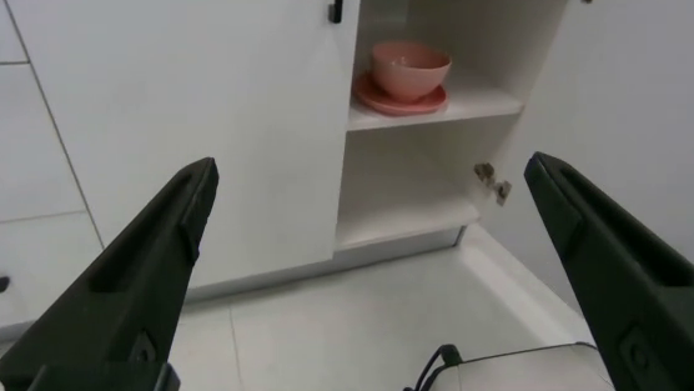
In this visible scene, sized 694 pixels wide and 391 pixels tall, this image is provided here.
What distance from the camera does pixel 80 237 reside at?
0.618 m

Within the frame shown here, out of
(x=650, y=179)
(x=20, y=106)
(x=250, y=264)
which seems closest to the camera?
(x=20, y=106)

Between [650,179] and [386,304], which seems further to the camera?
[386,304]

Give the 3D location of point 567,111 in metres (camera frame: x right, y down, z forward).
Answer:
(0.392, -0.149, 0.724)

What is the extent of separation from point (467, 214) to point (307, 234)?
1.348 ft

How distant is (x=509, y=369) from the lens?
1.749ft

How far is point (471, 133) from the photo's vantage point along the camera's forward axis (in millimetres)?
943

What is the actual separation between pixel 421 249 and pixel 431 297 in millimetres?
134

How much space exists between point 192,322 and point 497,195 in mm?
701

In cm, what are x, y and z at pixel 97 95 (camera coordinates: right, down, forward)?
(-31.0, -12.5, 50.4)

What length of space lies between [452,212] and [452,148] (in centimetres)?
16.3

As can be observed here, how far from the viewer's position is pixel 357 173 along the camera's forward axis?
40.56 inches

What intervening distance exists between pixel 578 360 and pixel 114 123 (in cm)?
69.2

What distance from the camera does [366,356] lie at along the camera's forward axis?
81.0 centimetres

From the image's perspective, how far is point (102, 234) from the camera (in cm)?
62.4

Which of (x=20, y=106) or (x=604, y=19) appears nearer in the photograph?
(x=20, y=106)

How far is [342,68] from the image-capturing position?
1.969 feet

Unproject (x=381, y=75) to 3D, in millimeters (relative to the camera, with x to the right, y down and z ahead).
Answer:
(60, -212, 723)

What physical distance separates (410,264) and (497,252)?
0.803 ft

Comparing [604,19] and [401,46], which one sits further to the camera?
[401,46]

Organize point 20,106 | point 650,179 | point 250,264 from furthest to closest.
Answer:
1. point 250,264
2. point 650,179
3. point 20,106

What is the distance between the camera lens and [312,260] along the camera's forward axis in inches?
32.72

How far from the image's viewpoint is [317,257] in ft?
2.728
